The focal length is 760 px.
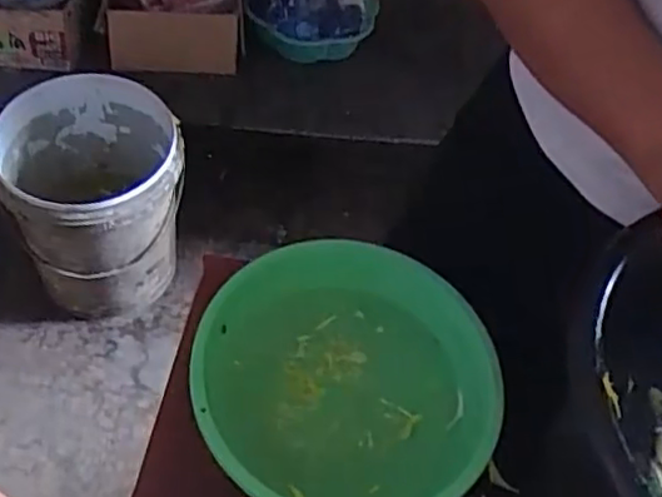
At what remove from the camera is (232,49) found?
137.2 centimetres

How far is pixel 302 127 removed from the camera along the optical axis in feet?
4.777

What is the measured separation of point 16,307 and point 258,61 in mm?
655

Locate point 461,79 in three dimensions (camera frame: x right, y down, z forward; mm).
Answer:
(240, -313, 1422)

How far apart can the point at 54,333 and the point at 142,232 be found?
0.302 m

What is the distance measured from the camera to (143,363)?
138.6cm

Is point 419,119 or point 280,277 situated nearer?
point 280,277

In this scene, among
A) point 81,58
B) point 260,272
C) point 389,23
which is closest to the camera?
point 260,272

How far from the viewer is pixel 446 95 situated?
1.458m

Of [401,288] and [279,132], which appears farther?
[279,132]

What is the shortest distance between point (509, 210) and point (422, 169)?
0.591ft

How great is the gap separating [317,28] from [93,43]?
41.9cm

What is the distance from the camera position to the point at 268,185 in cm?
155.5

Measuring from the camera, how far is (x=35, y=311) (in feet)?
4.611

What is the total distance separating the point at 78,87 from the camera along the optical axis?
4.315 feet

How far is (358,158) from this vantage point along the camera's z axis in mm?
1496

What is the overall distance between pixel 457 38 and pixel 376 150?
256 mm

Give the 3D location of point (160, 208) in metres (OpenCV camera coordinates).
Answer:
(-0.280, -0.066, 1.236)

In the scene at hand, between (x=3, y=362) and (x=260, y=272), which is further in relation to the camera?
(x=3, y=362)

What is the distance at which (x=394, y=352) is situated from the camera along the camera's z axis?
25.92 inches

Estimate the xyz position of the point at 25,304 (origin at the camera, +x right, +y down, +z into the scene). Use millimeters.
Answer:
(-577, 107, 1406)

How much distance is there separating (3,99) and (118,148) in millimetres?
233

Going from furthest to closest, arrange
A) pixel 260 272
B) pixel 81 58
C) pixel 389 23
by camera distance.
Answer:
pixel 389 23, pixel 81 58, pixel 260 272
